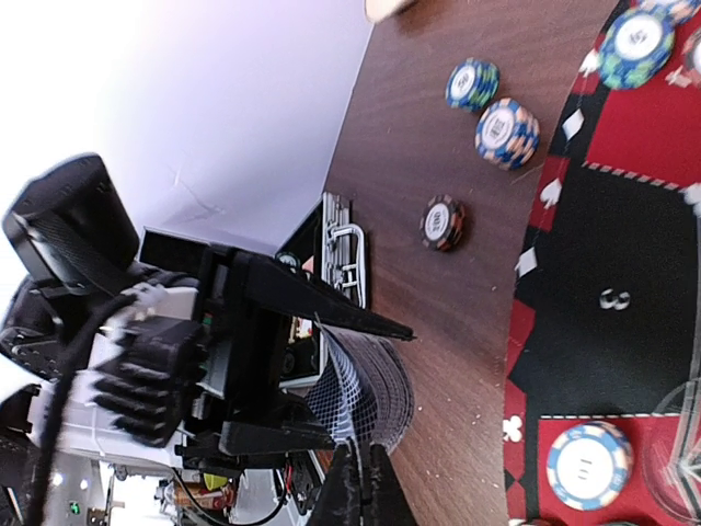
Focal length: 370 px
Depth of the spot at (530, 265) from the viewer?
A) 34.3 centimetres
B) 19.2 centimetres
B
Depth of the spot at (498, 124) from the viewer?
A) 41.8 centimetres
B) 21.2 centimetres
B
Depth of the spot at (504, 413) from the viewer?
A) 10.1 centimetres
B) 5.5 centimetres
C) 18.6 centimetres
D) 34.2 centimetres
C
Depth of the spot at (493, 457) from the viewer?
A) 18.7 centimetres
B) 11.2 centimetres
A
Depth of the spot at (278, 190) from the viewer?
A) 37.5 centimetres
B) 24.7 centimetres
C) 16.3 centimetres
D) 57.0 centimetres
D
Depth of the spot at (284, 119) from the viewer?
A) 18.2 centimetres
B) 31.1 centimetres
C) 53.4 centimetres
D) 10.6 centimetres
C
